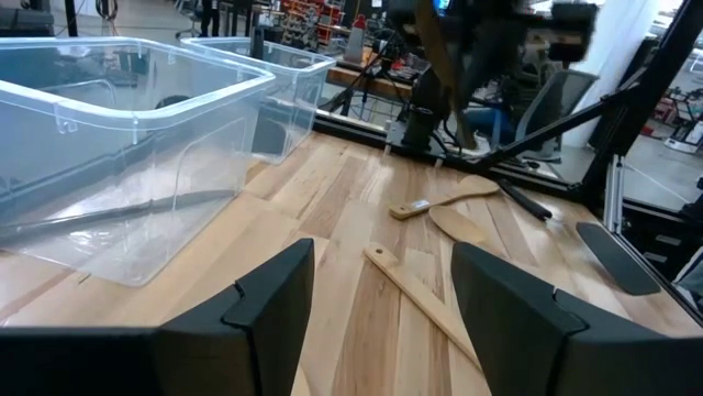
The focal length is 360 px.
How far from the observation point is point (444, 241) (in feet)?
1.651

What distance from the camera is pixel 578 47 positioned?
31.6 centimetres

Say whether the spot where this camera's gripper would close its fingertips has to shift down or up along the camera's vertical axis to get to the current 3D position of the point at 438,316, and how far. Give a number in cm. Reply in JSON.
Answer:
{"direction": "down", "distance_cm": 9.3}

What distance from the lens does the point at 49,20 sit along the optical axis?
8.058 feet

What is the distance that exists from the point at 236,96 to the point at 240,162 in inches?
4.89

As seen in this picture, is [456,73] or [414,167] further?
[414,167]

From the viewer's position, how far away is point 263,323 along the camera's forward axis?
0.207 feet

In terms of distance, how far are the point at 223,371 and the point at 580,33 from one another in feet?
1.235

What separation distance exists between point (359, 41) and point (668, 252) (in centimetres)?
192.6

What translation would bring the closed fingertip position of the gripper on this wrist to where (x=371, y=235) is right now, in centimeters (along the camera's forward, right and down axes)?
(36.1, 1.4, 2.7)

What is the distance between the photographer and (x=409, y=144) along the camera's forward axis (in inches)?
32.48

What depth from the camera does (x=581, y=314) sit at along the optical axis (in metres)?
0.064

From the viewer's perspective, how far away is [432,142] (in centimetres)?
85.7

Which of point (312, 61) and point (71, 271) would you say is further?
point (312, 61)

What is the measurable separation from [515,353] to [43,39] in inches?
18.81

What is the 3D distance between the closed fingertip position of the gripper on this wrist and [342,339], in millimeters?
222

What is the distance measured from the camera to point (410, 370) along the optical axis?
0.293 metres

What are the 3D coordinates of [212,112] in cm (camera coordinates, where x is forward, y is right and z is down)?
(32.3, -12.9, -8.0)

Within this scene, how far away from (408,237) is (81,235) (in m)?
0.360

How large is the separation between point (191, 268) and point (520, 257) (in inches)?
16.90

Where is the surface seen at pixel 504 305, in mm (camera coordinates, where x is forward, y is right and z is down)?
(77, 33, 23)

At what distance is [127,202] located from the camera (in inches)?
10.38

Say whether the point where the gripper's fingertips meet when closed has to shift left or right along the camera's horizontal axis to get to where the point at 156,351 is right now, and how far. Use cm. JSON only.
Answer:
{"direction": "left", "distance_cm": 3.0}

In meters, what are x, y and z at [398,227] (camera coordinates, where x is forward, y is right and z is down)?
(0.510, 0.063, 0.037)

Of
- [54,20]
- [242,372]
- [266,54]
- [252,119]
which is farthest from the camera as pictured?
[54,20]

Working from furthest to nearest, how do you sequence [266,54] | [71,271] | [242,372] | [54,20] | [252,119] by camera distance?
[54,20]
[266,54]
[252,119]
[71,271]
[242,372]

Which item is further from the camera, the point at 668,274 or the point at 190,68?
the point at 668,274
